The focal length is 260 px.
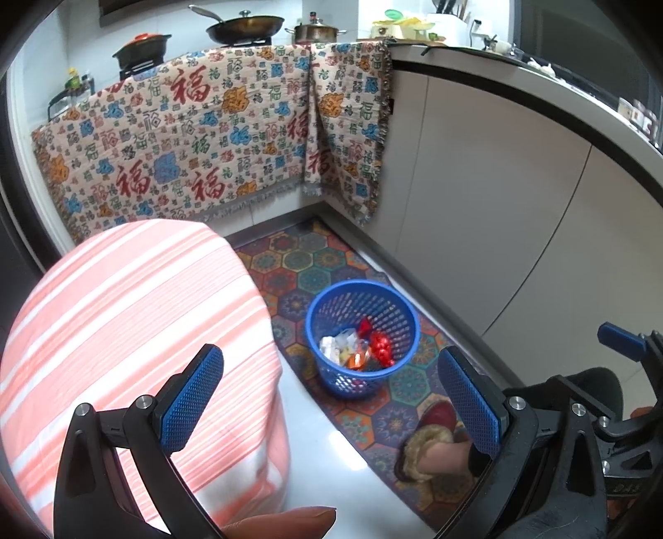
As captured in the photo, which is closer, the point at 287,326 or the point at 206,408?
the point at 206,408

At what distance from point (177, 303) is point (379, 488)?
2.127ft

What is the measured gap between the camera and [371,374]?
1.545 ft

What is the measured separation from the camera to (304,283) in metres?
0.966

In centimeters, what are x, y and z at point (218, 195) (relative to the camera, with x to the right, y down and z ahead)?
(-40.2, -28.4, 83.2)

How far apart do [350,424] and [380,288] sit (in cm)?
38.7

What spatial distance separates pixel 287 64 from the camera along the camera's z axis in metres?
0.635

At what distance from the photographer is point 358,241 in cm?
109.8

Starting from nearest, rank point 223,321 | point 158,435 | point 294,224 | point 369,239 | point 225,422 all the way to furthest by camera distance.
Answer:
point 158,435
point 225,422
point 223,321
point 369,239
point 294,224

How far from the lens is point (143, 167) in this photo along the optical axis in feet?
1.924

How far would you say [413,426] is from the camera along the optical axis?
60.8 centimetres

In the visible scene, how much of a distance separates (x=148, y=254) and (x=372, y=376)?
48.7 cm

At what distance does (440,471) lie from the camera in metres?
0.405

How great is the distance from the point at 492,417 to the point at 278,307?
33.91 inches

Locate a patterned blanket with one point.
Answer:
(216,137)

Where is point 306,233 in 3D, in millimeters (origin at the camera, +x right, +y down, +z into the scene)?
(-107, -189, 1173)

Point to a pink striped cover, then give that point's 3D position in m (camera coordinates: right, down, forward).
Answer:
[124, 331], at (-0.291, 0.082, 0.270)

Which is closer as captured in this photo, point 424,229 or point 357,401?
point 357,401

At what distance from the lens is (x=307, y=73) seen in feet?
2.276
